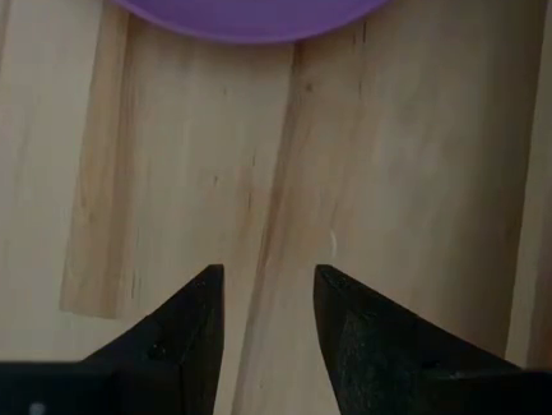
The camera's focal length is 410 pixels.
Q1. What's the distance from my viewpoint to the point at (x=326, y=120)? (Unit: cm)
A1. About 20.2 centimetres.

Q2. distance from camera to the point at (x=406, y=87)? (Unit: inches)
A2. Its depth is about 8.1 inches.

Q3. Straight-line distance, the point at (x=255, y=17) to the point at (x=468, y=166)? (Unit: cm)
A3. Looks like 12.4 centimetres.

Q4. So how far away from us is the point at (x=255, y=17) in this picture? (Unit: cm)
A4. Approximately 18.3 centimetres.

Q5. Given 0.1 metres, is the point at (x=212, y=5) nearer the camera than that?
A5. No

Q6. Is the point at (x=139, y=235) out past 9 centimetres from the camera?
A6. Yes

